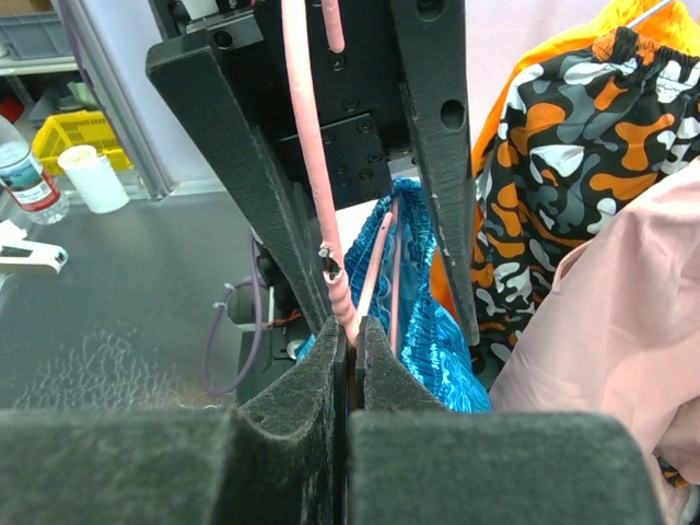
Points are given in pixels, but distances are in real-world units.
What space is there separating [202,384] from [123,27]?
0.497 metres

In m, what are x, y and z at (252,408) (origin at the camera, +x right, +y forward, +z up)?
(-0.016, 0.080, -0.024)

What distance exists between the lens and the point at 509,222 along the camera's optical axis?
1.387 ft

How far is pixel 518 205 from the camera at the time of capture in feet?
1.361

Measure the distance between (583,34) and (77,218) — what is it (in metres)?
0.819

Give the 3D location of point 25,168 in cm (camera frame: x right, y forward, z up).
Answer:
(-49.8, 75.1, 14.4)

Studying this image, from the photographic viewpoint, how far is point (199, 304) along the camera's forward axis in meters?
0.698

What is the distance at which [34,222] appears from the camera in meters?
0.829

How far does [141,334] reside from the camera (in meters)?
0.671

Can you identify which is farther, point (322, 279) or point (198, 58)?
point (322, 279)

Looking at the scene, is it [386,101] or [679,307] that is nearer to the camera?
[386,101]

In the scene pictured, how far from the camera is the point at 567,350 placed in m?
0.335

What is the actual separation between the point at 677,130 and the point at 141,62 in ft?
2.249

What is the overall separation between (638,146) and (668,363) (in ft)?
0.722

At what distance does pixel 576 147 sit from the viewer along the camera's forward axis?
36.6 cm

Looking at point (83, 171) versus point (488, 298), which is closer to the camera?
point (488, 298)

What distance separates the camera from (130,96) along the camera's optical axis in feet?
2.428
